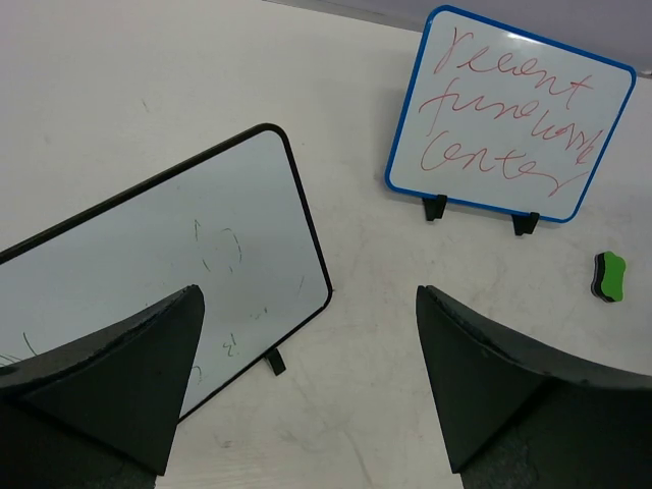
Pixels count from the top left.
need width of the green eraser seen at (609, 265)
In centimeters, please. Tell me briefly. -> Something like 4.1 centimetres.
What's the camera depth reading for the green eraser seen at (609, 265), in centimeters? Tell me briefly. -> Looks like 58.3 centimetres.
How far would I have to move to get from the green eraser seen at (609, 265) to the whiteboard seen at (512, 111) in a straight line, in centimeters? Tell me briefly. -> My estimate is 28.4 centimetres.
